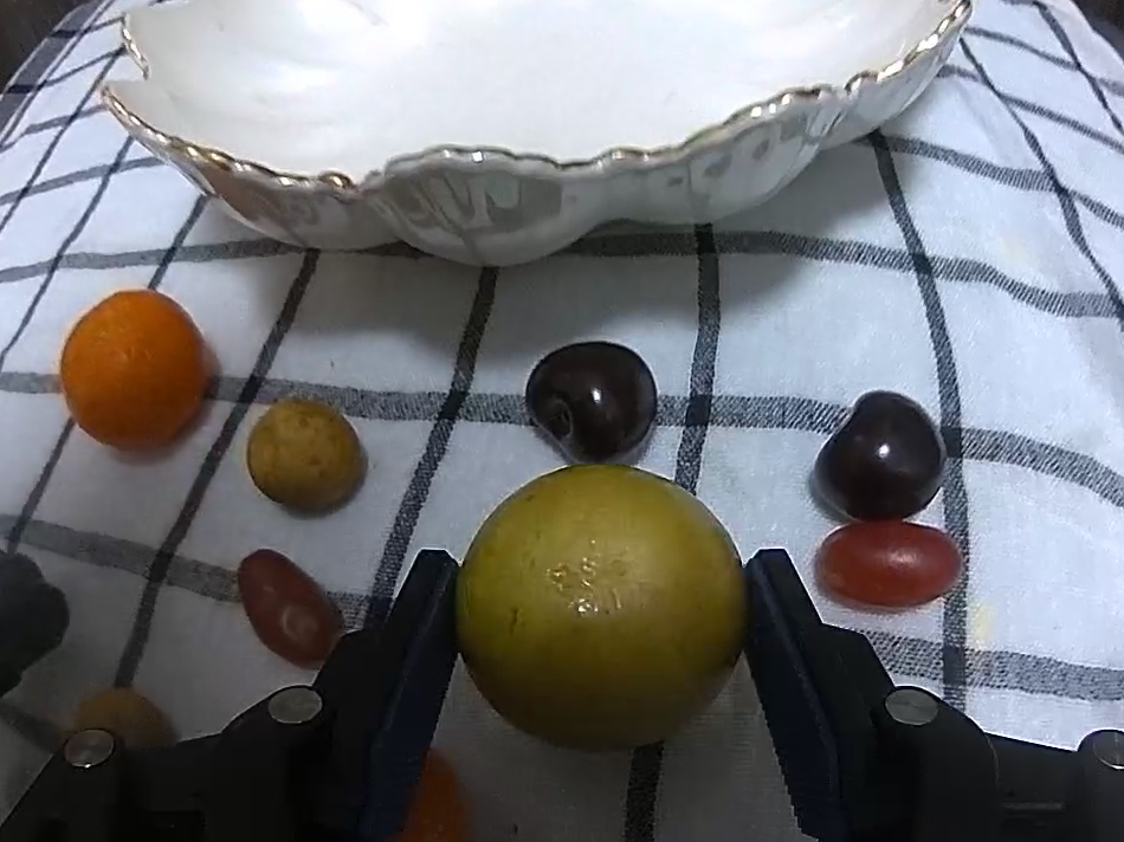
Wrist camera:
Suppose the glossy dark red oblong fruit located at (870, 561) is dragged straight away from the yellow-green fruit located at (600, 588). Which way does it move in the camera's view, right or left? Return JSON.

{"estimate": "right"}

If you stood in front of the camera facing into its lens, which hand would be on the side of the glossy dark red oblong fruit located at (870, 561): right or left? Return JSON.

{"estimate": "left"}

